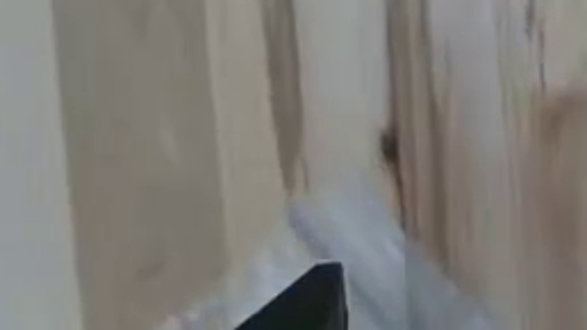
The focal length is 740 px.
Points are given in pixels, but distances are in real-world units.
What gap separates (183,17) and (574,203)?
12.3cm

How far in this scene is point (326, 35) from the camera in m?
0.21

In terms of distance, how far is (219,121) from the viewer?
0.22 m

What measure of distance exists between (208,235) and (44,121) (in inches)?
2.22

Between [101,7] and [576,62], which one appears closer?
[576,62]

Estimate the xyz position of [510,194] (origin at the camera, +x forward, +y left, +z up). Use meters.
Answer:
(0.204, -0.062, -0.008)

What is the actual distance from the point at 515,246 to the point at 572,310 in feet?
0.08

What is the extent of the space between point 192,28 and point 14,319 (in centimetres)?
9.8

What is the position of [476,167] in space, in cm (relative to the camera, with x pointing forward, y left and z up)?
(20.5, -5.2, -0.1)

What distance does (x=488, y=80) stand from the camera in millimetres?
204

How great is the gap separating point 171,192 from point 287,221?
0.03 m

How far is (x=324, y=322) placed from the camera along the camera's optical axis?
0.276 ft

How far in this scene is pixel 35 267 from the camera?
0.23m

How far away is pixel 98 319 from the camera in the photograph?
0.23m

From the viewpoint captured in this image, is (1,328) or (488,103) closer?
(488,103)

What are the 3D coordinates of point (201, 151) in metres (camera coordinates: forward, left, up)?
(0.218, 0.025, 0.004)

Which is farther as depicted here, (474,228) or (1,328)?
(1,328)

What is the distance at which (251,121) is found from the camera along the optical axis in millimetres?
216

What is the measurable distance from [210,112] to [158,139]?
0.055 feet

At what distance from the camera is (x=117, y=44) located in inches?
8.71

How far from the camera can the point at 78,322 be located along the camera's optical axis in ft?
0.74
